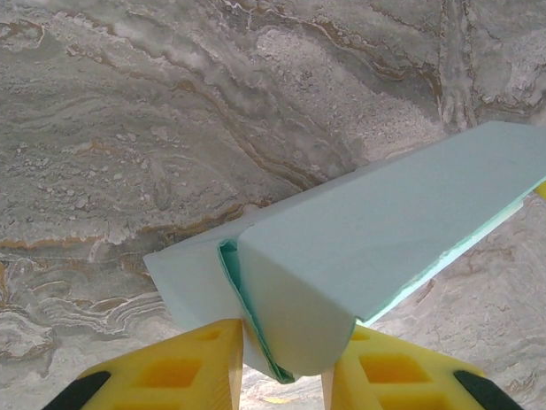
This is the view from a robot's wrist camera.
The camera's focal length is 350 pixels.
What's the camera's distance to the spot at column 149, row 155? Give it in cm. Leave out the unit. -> 20.0
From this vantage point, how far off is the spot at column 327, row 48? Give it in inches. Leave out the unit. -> 10.0
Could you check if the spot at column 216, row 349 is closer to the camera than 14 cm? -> yes
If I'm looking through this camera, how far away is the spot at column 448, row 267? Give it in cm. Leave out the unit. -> 27.6
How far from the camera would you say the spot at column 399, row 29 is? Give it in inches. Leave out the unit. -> 11.2
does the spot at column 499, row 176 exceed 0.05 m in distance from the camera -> yes
